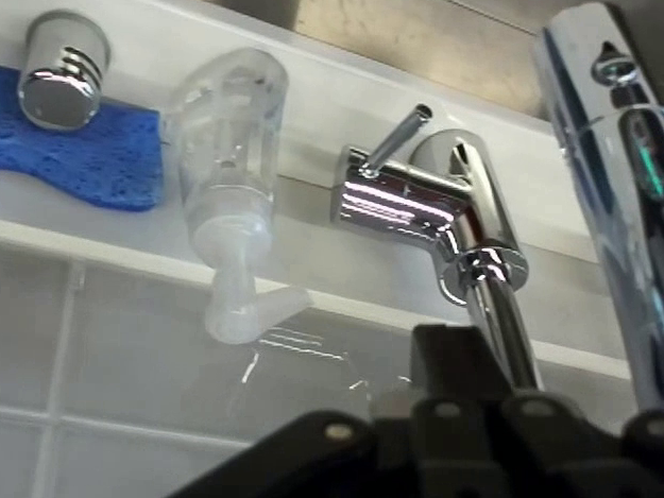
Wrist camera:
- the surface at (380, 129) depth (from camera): 19.7 inches
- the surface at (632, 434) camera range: 4.7 inches
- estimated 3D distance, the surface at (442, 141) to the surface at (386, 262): 3.4 inches
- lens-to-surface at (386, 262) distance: 20.1 inches
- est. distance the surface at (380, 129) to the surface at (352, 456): 15.8 inches
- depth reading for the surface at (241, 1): 22.5 inches
